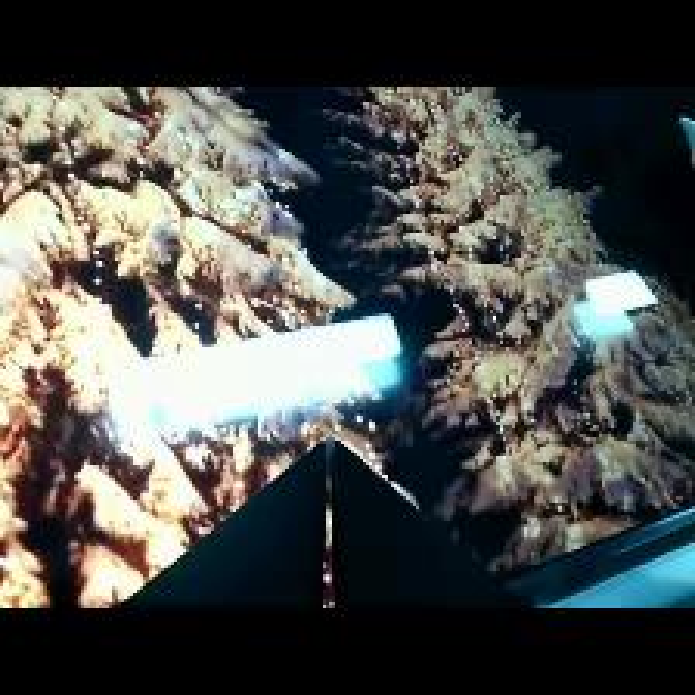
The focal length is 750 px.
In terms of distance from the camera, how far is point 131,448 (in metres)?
0.508

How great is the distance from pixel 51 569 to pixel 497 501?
1.085 ft

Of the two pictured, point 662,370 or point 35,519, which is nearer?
point 35,519

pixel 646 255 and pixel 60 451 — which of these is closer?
pixel 60 451

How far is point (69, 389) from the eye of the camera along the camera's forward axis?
1.667 feet

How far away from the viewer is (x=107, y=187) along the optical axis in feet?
1.850

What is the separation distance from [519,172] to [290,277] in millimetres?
264

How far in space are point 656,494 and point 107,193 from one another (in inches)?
20.22

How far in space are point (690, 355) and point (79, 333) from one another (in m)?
0.543

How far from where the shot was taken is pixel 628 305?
27.23 inches

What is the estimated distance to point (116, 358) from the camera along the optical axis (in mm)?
525

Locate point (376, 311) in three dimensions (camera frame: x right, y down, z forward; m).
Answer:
(0.043, -0.039, 0.604)

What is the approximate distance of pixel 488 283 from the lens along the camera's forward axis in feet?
2.127

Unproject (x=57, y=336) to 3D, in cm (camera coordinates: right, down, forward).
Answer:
(-18.5, -1.6, 51.7)

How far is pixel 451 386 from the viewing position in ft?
1.982

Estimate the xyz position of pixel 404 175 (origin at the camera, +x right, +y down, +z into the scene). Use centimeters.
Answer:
(7.1, -16.3, 65.7)

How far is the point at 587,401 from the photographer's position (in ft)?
2.110

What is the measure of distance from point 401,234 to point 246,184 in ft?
0.451

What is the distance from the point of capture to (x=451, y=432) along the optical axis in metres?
0.591

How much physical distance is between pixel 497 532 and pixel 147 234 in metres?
0.353

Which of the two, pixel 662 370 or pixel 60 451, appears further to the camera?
pixel 662 370
